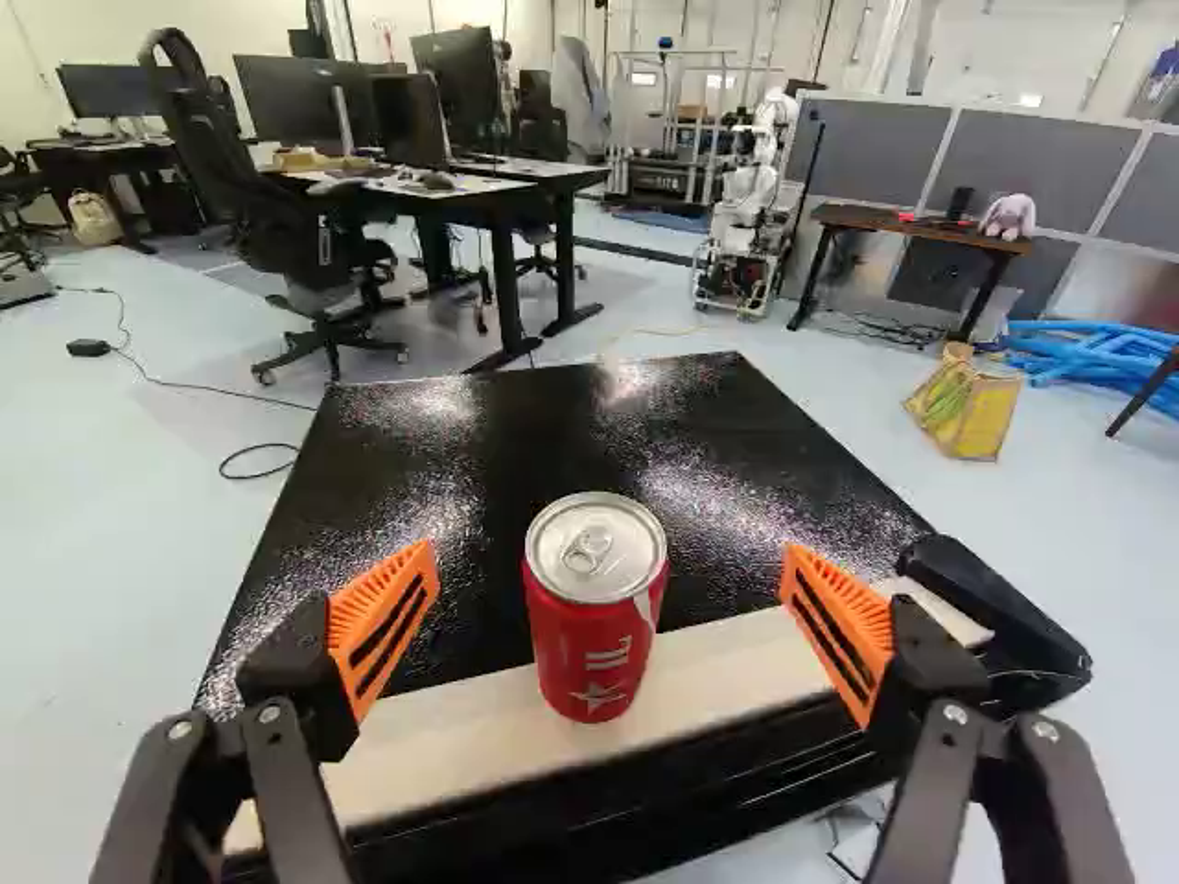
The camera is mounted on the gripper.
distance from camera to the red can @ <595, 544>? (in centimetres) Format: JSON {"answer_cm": 17.0}
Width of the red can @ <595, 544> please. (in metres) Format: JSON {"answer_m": 0.050}
